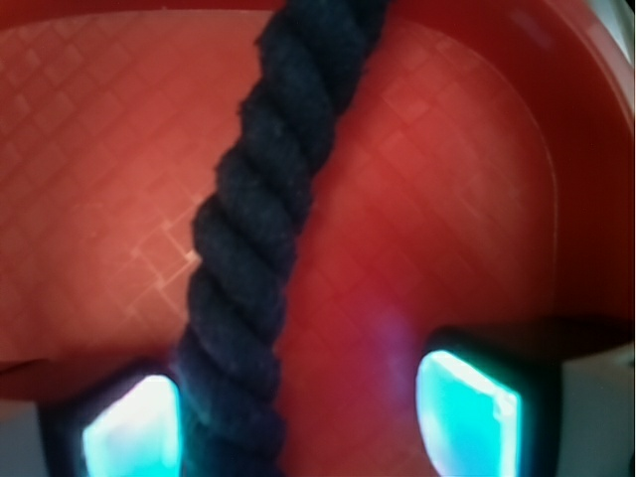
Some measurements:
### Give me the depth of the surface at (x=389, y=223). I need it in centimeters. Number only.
6.8

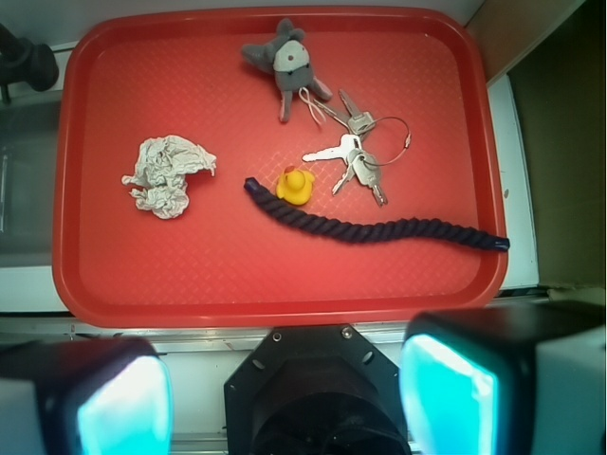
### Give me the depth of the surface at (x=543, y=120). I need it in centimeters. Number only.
27.7

